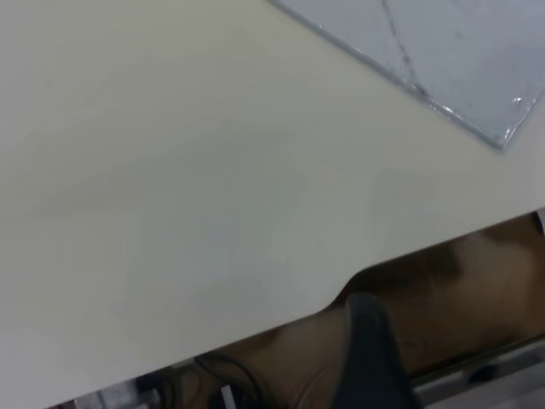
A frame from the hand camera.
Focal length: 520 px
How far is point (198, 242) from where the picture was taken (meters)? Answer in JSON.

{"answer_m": 0.494}

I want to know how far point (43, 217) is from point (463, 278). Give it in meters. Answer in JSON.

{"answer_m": 0.968}

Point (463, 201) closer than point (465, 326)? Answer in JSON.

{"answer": true}

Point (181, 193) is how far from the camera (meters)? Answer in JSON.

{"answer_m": 0.505}

